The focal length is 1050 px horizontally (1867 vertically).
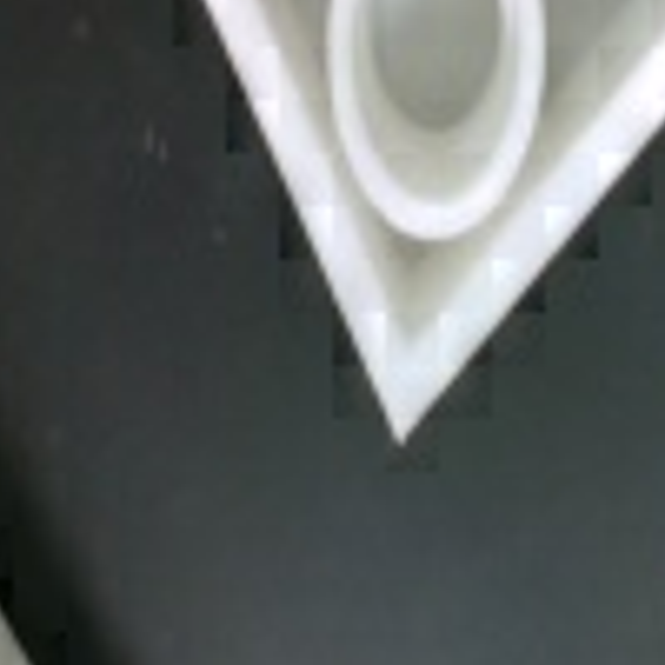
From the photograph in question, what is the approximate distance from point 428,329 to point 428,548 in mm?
45

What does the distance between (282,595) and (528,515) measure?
0.155 ft

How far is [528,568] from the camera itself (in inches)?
7.74

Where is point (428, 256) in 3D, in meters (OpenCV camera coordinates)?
(0.015, -0.007, 0.167)

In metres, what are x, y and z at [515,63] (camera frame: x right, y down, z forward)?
(0.028, -0.023, 0.157)

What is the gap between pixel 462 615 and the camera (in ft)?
0.653

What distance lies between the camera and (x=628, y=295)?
0.614 feet

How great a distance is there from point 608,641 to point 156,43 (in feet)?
0.342

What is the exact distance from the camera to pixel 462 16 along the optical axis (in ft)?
0.585

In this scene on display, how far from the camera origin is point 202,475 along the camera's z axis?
0.198m

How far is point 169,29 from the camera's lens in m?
0.186

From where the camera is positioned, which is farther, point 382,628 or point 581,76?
point 382,628

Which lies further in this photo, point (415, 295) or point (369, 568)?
point (369, 568)

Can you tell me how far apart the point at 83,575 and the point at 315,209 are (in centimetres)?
7.2

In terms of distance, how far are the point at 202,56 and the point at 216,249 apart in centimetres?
1.9

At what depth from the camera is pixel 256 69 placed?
0.155m

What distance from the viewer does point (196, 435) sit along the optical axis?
0.197 meters

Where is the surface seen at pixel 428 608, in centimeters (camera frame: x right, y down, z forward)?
(1.8, 3.0, 19.9)

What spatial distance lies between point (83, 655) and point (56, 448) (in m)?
0.023

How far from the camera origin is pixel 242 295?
192mm
